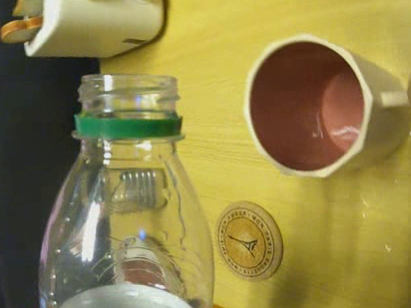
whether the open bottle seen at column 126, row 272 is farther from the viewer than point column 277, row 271 No.
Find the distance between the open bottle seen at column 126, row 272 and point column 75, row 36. ~37.8 centimetres.
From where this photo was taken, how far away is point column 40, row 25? ~36.5 centimetres.
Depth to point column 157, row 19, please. ~39.8 centimetres.
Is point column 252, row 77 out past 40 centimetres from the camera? No.
